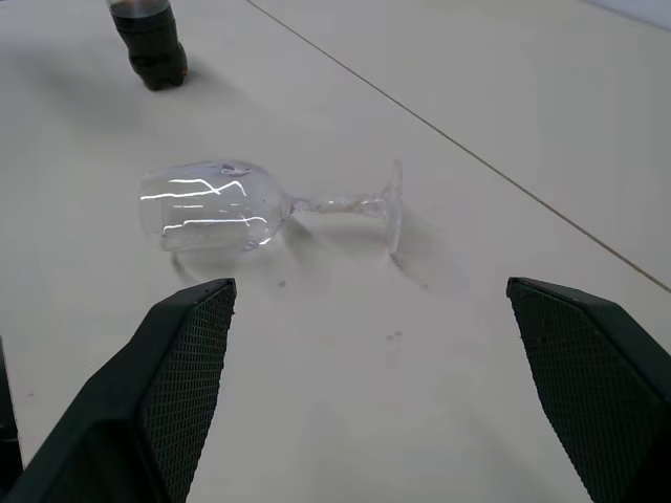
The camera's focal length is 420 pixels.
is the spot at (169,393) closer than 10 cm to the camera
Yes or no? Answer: yes
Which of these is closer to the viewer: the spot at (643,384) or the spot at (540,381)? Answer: the spot at (643,384)
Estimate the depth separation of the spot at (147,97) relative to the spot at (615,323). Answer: 37.4 cm
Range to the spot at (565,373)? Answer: 7.8 cm
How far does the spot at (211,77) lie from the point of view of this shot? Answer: 47.0 cm
